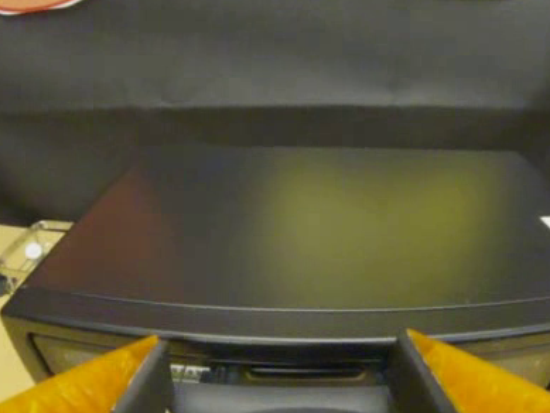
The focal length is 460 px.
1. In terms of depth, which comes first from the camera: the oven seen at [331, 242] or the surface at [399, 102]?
The oven seen at [331, 242].
